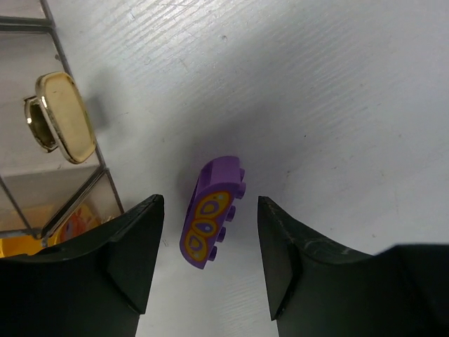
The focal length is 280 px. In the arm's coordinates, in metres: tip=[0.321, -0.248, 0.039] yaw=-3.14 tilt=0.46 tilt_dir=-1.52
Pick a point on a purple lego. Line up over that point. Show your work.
Purple lego: pixel (220, 185)
Spot straight below the gripper: (209, 202)
Offset right in the image ≈ 0.006 m
Offset up in the image ≈ 0.014 m
Image right, in the arm's axes = (cos(yaw), sin(yaw)) = (cos(-3.14), sin(-3.14)) = (-1.000, -0.002)
Image up, in the arm's axes = (-sin(yaw), cos(yaw)) = (0.002, -1.000)
Move = offset right × image right + offset up × image up = 0.006 × (-1.000, -0.002) + 0.014 × (0.002, -1.000) = (-0.006, -0.014) m
New position = tip + move = (0.321, -0.248) + (-0.006, -0.014) = (0.315, -0.262) m
Distance to move = √((-0.006)² + (-0.014)²) = 0.015 m
Lined up before the move (within 0.02 m)? 0.015 < 0.02, so yes
